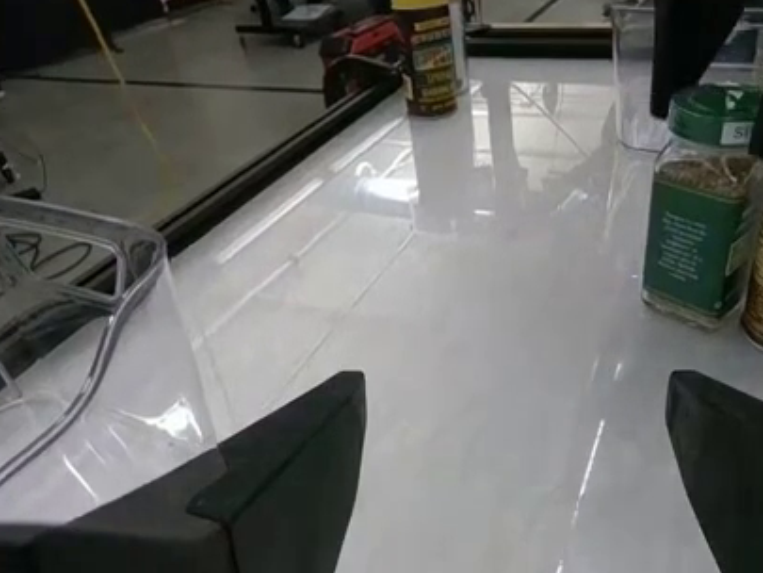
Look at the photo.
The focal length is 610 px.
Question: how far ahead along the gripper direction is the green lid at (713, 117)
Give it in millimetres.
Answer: 157

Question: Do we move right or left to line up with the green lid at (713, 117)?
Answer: right

